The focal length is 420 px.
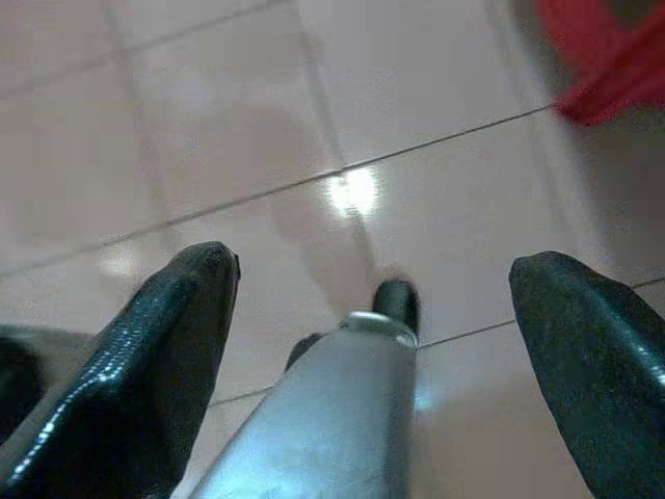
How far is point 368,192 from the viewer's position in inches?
25.90

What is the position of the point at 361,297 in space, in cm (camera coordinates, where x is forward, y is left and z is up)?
(65.1, -4.1, -8.3)

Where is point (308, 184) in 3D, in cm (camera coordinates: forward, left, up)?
(66.4, 4.0, 9.2)

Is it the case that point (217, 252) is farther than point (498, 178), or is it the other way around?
point (498, 178)

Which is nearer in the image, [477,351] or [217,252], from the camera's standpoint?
[217,252]

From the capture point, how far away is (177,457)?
0.230 feet

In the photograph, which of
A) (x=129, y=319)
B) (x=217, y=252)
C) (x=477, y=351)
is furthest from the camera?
(x=477, y=351)

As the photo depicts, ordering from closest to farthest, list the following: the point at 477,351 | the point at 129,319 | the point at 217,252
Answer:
1. the point at 129,319
2. the point at 217,252
3. the point at 477,351

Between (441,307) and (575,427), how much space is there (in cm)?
58.2

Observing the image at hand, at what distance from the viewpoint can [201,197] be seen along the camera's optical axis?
0.67 meters

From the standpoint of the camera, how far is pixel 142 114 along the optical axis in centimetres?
68.8

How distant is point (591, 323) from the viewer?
70 mm

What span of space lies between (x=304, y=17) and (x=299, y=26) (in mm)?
17

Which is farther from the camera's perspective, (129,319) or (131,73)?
(131,73)

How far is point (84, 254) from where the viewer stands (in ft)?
2.23

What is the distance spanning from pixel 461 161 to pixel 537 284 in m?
0.60

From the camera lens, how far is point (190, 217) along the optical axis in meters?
0.67

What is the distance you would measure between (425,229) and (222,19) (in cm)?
46.7

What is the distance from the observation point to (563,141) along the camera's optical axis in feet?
2.10

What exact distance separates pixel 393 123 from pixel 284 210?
21.7 centimetres

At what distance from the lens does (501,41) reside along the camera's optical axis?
2.146ft

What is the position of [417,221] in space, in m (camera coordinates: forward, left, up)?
(0.651, -0.127, 0.033)

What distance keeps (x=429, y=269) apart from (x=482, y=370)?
0.551 ft
